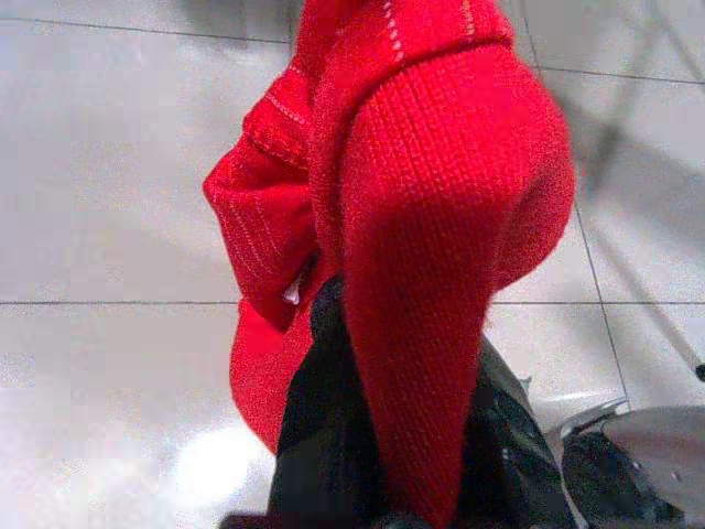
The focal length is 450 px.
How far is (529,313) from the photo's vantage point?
0.74 meters

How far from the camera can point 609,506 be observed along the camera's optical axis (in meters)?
0.33

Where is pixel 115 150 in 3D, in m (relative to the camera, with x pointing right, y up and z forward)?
(-0.384, 0.193, 0.702)

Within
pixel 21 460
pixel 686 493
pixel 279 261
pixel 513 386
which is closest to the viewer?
pixel 513 386

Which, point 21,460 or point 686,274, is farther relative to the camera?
point 686,274

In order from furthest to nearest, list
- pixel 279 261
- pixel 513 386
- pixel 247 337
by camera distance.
pixel 247 337 → pixel 279 261 → pixel 513 386

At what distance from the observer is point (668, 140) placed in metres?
0.93

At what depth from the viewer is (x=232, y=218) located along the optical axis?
4.13 inches

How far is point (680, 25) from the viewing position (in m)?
1.04

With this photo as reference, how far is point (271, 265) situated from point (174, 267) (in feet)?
1.98

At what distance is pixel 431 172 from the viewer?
0.168 feet

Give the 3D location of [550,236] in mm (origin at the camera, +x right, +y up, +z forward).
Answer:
(31, 5, 69)

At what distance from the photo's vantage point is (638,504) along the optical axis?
309 mm

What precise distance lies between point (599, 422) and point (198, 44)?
84.8cm

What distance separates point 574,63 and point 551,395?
71.8 cm

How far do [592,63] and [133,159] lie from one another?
95.7 centimetres

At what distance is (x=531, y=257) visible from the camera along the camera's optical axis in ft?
0.23

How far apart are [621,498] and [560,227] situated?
340 mm

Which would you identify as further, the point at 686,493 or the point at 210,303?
the point at 210,303

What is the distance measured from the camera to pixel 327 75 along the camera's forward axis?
0.07 metres

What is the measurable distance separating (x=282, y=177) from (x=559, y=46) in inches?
42.93

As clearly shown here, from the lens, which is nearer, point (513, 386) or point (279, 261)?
point (513, 386)

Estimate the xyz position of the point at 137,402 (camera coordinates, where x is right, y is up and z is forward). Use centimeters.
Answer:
(-29.1, -17.6, 59.0)
